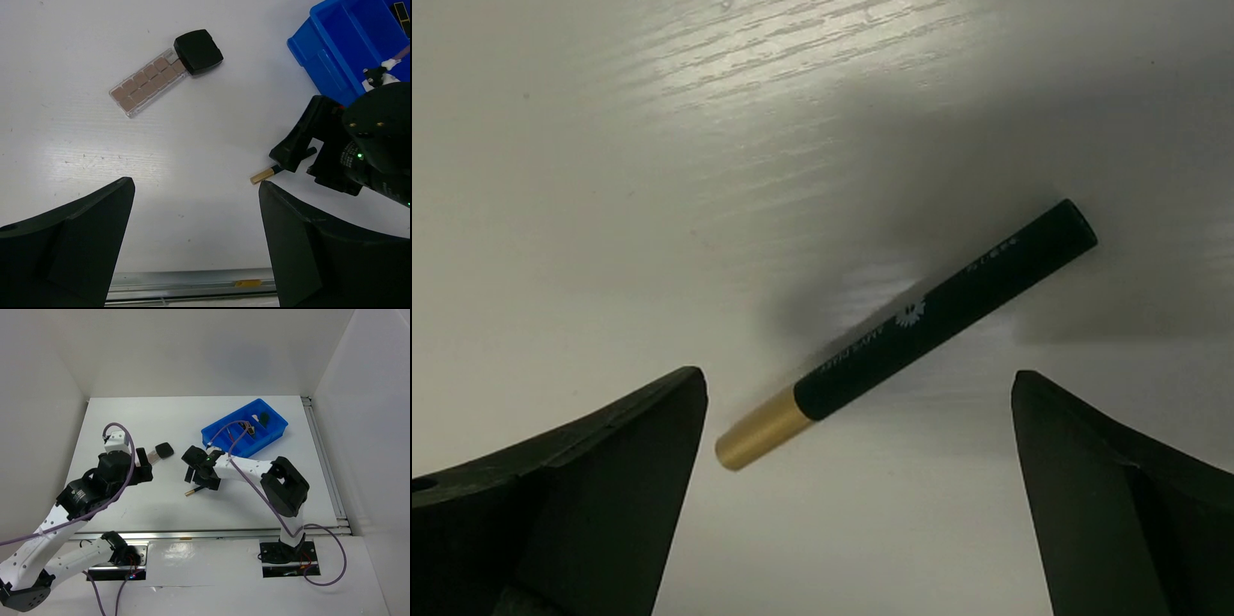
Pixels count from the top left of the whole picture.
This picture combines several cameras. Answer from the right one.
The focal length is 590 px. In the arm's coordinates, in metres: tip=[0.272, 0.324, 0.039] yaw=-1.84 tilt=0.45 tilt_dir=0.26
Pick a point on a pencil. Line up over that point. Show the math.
Pencil: pixel (904, 335)
Where the gripper would land: (869, 358)
Offset right in the picture ≈ 0.009 m
Offset up in the picture ≈ 0.009 m
Picture right, in the arm's axes = (cos(yaw), sin(yaw)) = (cos(-1.84), sin(-1.84)) = (-0.266, -0.964)
Picture up, in the arm's axes = (-sin(yaw), cos(yaw)) = (0.964, -0.266)
Move = offset right × picture right + offset up × picture up = 0.009 × (-0.266, -0.964) + 0.009 × (0.964, -0.266) = (0.006, -0.011) m
New position = tip + move = (0.272, 0.324) + (0.006, -0.011) = (0.278, 0.313) m
Length of the move = √(0.006² + (-0.011)²) = 0.013 m
Lined up already (within 0.02 m)? 0.013 < 0.02, so yes
